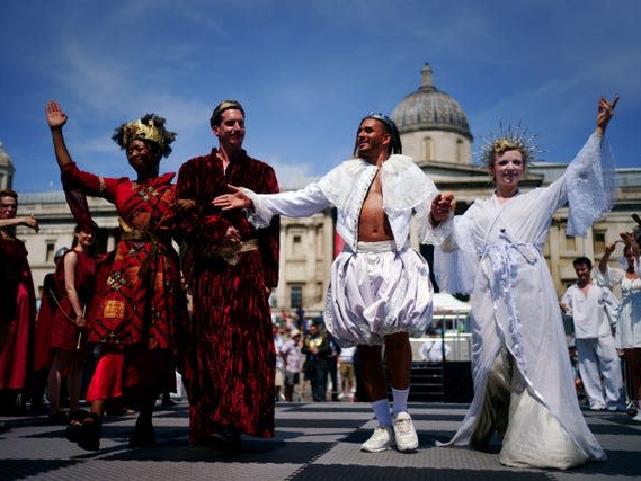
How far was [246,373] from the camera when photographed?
366 cm

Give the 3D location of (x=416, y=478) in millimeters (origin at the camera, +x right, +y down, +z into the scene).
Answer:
(451, 1120, 2712)

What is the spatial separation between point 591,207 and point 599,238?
51.8m

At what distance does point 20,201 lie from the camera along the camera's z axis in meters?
67.7

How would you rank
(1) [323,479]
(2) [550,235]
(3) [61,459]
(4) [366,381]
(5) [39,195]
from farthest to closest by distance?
(5) [39,195] > (2) [550,235] > (4) [366,381] > (3) [61,459] > (1) [323,479]

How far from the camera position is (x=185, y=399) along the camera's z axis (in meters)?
12.9

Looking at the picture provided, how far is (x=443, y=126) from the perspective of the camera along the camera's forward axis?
179ft

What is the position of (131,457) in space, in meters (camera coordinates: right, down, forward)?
(-1.10, 1.26, 3.35)

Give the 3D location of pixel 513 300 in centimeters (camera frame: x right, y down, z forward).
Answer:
(125, 39, 372)

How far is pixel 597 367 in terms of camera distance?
9354mm

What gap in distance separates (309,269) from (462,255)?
162 ft

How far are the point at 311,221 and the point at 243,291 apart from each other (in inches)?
1980

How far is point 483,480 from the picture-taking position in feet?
8.88

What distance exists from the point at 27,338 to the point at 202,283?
4421 millimetres

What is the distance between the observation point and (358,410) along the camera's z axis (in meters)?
7.59

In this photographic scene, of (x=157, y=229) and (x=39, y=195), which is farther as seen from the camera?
(x=39, y=195)

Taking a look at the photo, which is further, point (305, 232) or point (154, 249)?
point (305, 232)

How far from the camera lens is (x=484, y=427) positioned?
12.3 ft

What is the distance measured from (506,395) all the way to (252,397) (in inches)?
64.8

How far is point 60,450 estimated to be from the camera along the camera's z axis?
370cm

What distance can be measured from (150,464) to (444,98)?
2283 inches

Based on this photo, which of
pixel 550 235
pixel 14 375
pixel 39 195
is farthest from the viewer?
pixel 39 195

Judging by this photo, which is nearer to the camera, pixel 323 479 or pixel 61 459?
pixel 323 479
